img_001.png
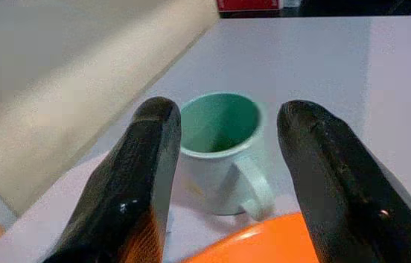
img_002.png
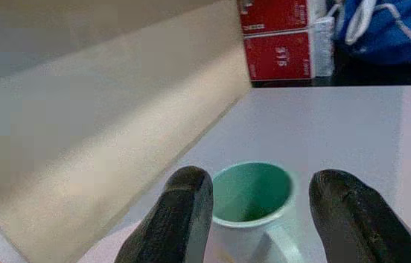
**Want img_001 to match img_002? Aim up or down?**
up

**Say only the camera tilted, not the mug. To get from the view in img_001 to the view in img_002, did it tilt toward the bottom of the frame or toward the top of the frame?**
toward the top of the frame

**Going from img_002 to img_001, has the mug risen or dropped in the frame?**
risen

